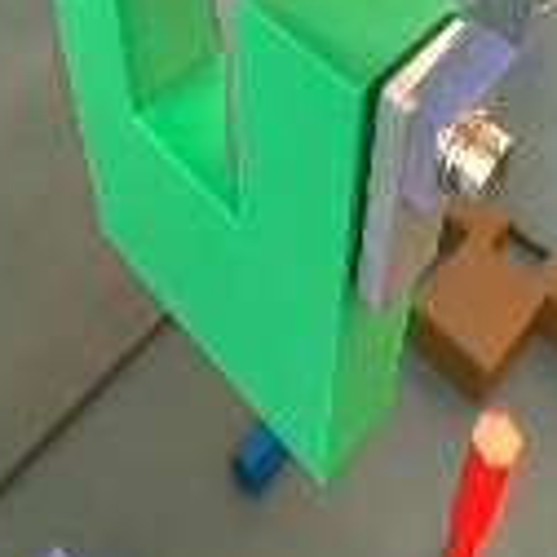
Along the viewing direction, how far away is the spot at 148,391 in inches?
17.4 inches
Estimate the distance that separates the spot at 81,28 and the spot at 121,439. (Unit: inches)
10.6 inches
At what distance from the camera does the spot at 81,28 appear in inches?
7.4 inches
Camera distance of the spot at 227,156 in inches?
6.7 inches
camera-to-spot at 121,439 minus camera-to-spot at 391,46 in inches?
11.7 inches
At what distance from the camera does the spot at 382,68 appear in inches?
4.8 inches
Distance of the spot at 289,55 from the lens in inches?
5.1 inches
I'd like to know the distance between the spot at 148,391 and the spot at 391,46. (Unit: inches)
13.5 inches
